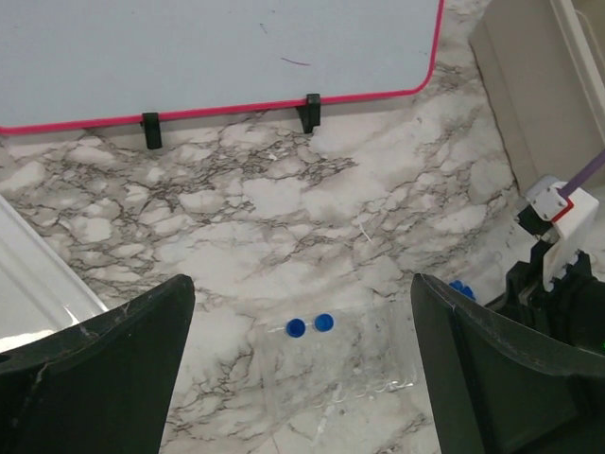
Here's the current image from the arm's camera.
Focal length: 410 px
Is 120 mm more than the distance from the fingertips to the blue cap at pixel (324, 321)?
no
